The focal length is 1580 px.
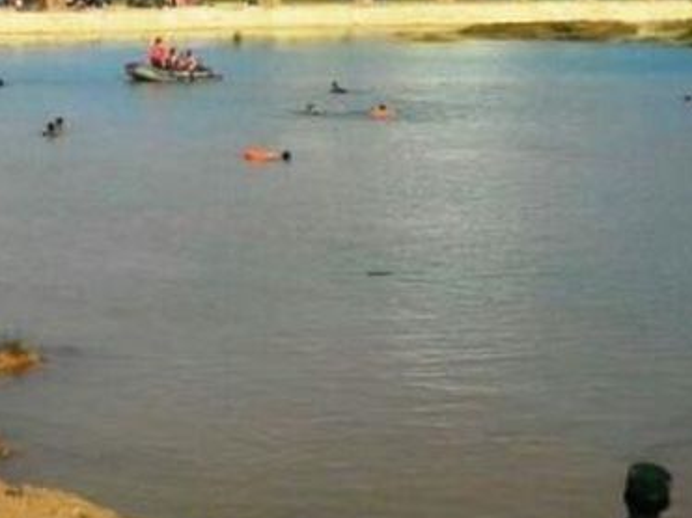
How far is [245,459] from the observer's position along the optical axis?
10871 mm

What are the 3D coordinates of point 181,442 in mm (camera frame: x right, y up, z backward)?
(-1168, -1307, -11224)

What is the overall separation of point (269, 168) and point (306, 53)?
1737 inches

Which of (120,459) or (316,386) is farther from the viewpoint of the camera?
(316,386)

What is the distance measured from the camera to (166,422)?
11743 millimetres

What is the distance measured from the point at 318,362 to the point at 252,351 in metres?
0.67

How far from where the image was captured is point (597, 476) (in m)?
10.7

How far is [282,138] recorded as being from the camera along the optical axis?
115 ft

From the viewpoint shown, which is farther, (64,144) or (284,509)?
(64,144)

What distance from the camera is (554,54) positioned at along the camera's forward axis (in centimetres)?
7654

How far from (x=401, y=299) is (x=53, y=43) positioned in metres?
62.2

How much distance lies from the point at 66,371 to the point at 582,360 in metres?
4.48

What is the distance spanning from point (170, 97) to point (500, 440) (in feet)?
116

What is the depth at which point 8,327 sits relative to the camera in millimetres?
14752

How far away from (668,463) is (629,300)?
5.92 m

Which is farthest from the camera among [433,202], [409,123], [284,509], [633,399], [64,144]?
[409,123]

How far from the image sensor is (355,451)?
1109 centimetres

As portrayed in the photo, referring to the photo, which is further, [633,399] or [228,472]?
[633,399]

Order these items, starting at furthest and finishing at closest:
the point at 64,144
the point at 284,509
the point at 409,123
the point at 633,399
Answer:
the point at 409,123
the point at 64,144
the point at 633,399
the point at 284,509

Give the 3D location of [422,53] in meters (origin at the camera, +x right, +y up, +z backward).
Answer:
(3.58, 9.67, -74.08)

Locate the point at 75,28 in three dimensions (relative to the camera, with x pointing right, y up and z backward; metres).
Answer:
(-13.62, 11.61, -78.61)

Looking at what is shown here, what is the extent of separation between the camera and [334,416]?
11.9 metres

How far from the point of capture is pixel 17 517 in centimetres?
737
